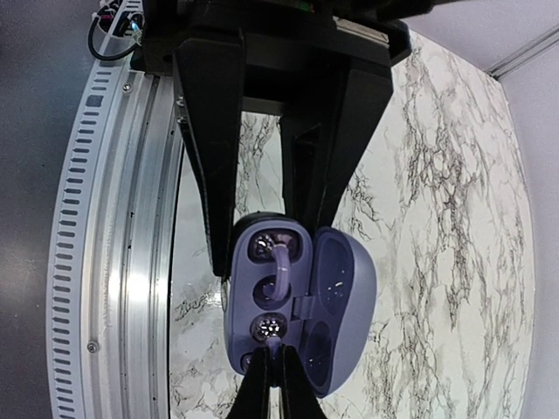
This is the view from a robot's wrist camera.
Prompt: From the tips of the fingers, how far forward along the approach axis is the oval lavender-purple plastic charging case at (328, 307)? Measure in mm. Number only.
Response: 8

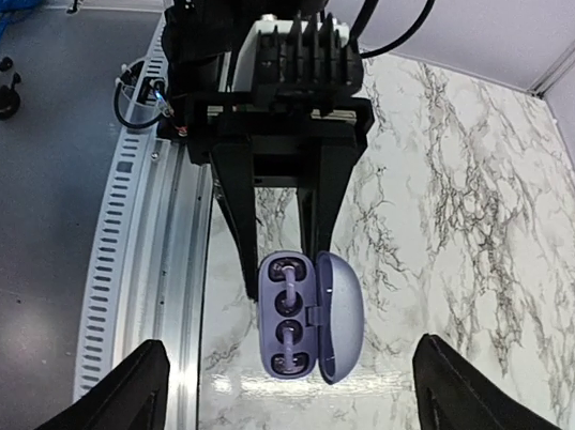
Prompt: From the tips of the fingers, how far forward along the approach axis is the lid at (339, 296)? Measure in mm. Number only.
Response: 51

